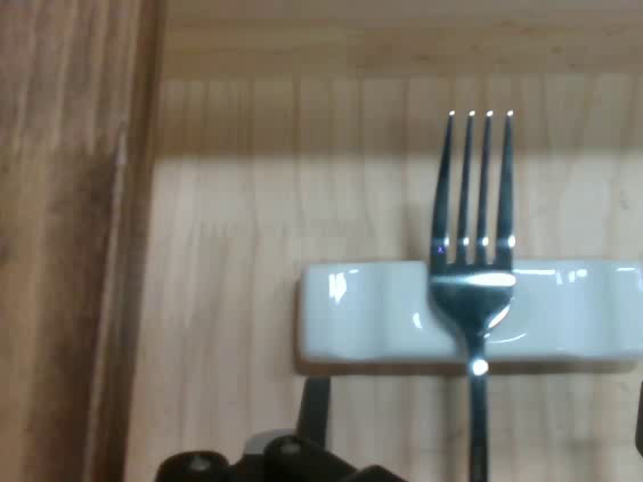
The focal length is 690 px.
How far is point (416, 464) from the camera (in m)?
0.22
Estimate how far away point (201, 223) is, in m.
0.25
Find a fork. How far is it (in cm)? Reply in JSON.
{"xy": [470, 291], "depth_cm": 22.4}
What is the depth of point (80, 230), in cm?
12.0
